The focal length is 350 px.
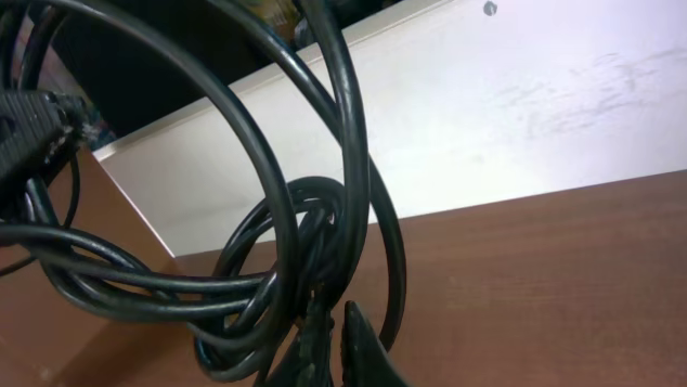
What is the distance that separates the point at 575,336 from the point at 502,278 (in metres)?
0.125

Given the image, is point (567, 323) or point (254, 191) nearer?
point (567, 323)

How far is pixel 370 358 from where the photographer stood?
0.208 ft

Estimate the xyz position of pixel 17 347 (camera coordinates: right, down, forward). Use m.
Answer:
(-0.711, 0.336, 0.756)

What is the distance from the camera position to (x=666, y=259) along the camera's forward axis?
43.4 centimetres

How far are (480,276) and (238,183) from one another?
587mm

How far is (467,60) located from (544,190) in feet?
0.896

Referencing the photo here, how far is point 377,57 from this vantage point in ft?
1.947

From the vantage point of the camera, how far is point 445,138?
0.634 m

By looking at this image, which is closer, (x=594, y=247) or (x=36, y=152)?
(x=36, y=152)

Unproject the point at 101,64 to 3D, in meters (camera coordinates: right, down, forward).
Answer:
(-0.625, -0.333, 0.890)

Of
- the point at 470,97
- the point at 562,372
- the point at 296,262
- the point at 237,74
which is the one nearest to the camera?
the point at 296,262

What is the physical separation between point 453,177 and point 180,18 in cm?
69.7

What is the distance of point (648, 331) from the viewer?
0.376m

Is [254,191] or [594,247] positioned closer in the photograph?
[594,247]

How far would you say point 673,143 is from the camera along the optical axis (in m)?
0.529

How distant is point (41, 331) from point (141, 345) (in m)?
0.247

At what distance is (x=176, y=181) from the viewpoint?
928 mm

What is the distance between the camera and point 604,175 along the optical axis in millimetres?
583

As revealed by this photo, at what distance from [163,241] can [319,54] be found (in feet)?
2.648

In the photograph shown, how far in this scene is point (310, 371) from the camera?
0.060 meters

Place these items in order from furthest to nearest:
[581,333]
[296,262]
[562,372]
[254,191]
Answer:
[254,191], [581,333], [562,372], [296,262]

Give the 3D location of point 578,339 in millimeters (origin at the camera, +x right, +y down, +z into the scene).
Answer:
(266, 166, 398)
